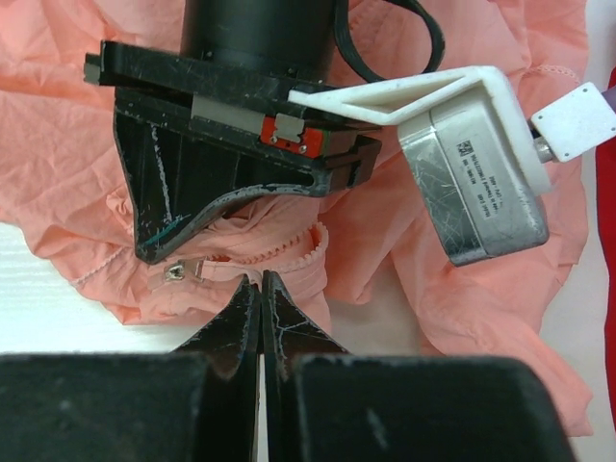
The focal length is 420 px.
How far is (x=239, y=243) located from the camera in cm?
18.3

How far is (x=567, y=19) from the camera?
9.76 inches

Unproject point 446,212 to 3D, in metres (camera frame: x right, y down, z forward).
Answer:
(0.039, -0.005, 0.123)

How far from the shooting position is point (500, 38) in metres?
0.194

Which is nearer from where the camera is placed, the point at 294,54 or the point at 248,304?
the point at 248,304

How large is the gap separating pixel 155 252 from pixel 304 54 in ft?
0.377

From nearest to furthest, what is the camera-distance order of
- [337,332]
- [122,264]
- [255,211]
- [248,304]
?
[248,304] < [255,211] < [122,264] < [337,332]

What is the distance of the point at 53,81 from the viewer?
20.4 centimetres

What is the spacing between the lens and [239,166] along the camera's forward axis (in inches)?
5.88

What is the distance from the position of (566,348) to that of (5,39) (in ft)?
1.286

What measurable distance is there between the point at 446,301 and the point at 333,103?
0.132 meters

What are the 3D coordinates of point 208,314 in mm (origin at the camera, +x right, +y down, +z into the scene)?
(-49, 41, 199)

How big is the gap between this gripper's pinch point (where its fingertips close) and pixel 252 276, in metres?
0.036

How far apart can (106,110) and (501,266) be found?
234 mm

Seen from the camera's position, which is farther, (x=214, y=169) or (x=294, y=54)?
(x=214, y=169)

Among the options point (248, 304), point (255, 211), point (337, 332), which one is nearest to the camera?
point (248, 304)

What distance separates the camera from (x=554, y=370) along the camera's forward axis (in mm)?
200

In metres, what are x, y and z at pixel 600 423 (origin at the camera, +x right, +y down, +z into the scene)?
(0.196, 0.131, 0.300)

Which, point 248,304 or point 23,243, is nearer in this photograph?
point 248,304

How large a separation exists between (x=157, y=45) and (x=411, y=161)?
0.134m

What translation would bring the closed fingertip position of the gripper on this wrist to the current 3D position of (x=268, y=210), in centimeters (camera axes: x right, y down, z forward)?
(-0.1, -2.6, 3.3)

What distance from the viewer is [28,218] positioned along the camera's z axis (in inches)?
7.16

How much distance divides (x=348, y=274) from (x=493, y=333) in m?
0.072

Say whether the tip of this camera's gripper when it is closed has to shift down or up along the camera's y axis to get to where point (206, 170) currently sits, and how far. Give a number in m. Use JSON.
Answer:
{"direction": "up", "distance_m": 0.041}

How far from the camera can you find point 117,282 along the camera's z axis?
0.655 ft

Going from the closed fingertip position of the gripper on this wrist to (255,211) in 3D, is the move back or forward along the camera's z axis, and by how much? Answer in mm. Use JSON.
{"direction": "forward", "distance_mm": 32}

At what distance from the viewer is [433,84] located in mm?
112
